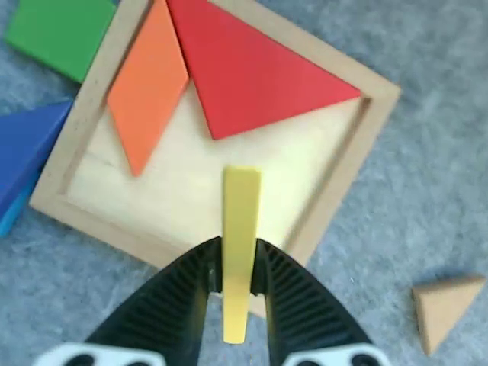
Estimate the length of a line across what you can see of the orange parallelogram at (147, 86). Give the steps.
True size ≈ 2.6 cm
Edge pixels: (119, 72), (177, 102)
Size in the image = √((177 - 119)² + (102 - 72)²) = 65 px
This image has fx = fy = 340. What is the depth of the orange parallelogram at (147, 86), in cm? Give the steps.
Depth = focal length · true size / size in the image = 340 · 2.6 / 65 = 13.6 cm
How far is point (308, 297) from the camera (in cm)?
9.4
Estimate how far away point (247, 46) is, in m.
0.145
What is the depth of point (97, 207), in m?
0.156
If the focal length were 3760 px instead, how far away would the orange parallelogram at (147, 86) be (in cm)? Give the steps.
Depth = focal length · true size / size in the image = 3760 · 2.6 / 65 = 150.4 cm
